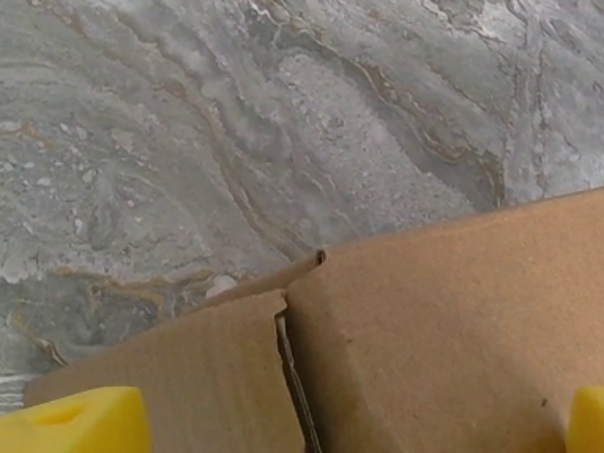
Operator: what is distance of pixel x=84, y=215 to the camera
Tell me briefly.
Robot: 23.4 cm, roughly.
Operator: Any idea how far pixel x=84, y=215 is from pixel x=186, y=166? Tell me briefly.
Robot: Estimated: 4.7 cm.
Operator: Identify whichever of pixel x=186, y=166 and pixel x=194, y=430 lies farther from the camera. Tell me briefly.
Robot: Pixel x=186, y=166.
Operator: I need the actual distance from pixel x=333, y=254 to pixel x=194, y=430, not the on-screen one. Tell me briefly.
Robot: Best guess: 4.6 cm.
